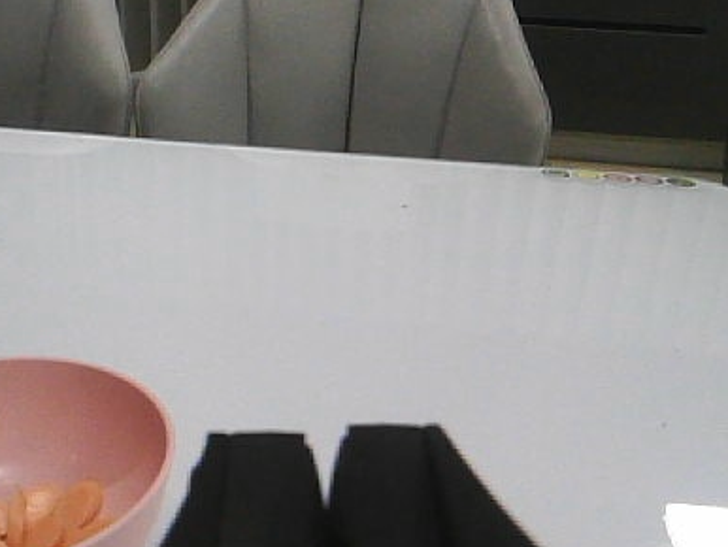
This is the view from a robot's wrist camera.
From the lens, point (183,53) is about 1078 millimeters away.
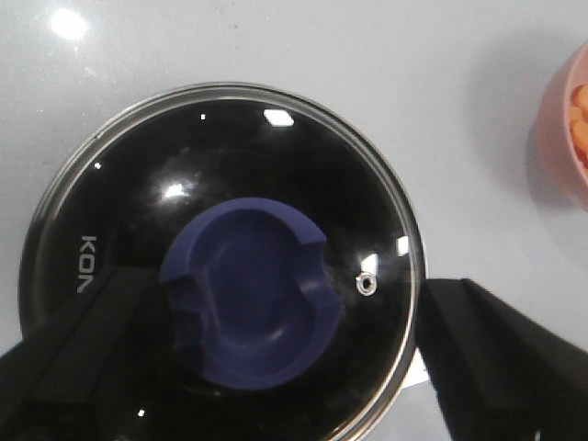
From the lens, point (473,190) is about 319 millimeters away.
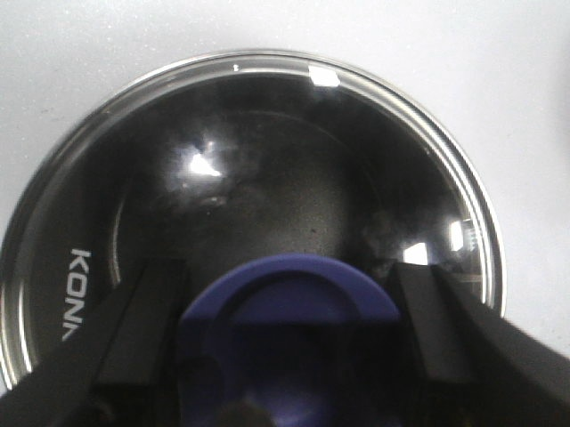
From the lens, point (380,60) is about 235 millimeters away.
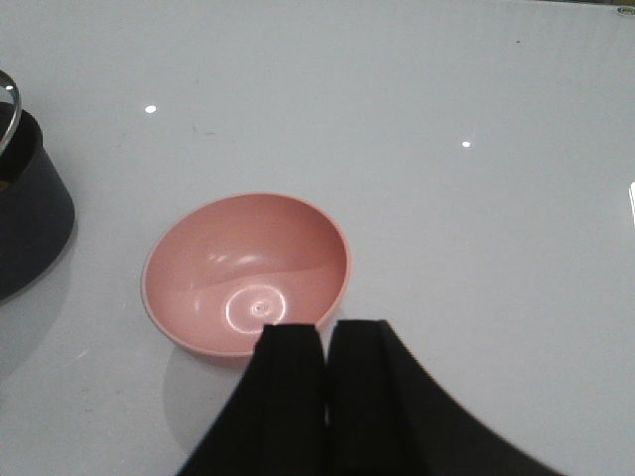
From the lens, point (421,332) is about 347 millimeters away.
